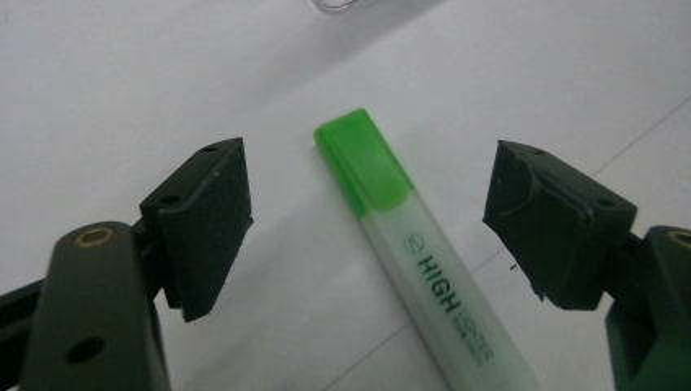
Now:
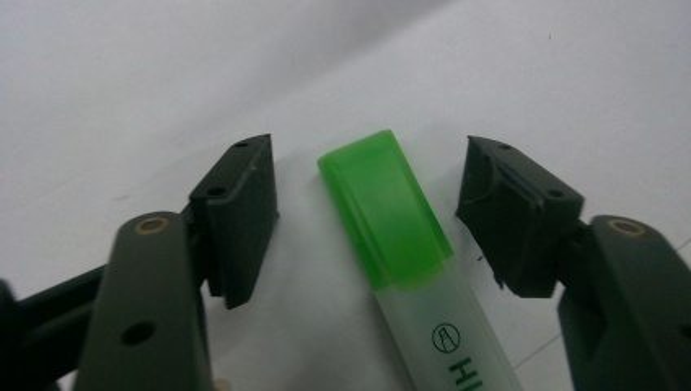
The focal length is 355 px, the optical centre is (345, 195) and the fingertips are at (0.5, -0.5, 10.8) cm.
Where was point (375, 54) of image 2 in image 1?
[352, 62]
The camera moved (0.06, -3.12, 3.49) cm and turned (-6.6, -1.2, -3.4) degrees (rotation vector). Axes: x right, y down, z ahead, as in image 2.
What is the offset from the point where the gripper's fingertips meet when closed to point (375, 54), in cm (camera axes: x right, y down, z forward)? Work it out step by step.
In image 1: (352, 62)
Lens distortion: small
With the camera's turn undone = (352, 62) rotated by (6.6, 1.2, 3.4) degrees = (370, 14)
Shift in y = 14 - 54 = -40 px
Pixels from centre = 14 - 195 = -181 px
Depth = (focal length * move down - pixels from centre * move ahead) / shift = (355 * (-3.12) - (-181) * 3.49) / (-40) = (-1107.6 - (-631.69)) / (-40) = -475.91 / (-40) = 11.9 cm
Right of the camera = (x - centre x) * depth / focal length = (375 - 345) * 11.9 / 355 = 1.0 cm
Down from the camera = (y - centre y) * depth / focal length = (54 - 195) * 11.9 / 355 = -4.7 cm
Offset = (right, down, depth) - fingertips = (1.0, -4.7, 11.9) - (0.5, -0.5, 10.8) = (0.5, -4.2, 1.1) cm
Between the fingers? no
